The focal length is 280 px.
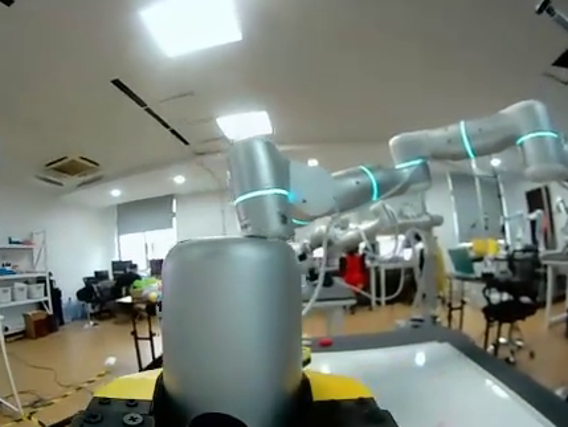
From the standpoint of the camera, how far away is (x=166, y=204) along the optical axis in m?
5.246

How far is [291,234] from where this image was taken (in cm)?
47.6

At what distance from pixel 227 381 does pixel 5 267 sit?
4.815 m

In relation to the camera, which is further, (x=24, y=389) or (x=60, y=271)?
(x=60, y=271)

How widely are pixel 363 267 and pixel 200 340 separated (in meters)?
4.701

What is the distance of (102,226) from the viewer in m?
5.141

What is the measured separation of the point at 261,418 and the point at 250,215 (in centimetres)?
39.9

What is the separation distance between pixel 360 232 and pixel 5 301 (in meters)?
4.570

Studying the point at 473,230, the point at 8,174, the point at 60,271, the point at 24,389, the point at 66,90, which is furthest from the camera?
the point at 473,230

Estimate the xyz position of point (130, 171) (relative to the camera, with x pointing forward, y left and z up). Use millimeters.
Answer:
(4084, 2474, 758)

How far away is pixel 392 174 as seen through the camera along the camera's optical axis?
2.265ft

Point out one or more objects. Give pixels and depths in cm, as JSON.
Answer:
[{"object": "probe", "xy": [232, 324], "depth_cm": 7.1}]

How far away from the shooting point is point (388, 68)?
2362mm

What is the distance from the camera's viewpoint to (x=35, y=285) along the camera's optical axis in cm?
307.1

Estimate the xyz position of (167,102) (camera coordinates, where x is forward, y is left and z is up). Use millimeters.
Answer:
(2563, 1142, 1183)

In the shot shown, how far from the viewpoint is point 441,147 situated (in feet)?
2.128

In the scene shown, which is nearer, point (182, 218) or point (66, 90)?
point (66, 90)

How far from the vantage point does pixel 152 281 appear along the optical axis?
2.137 m
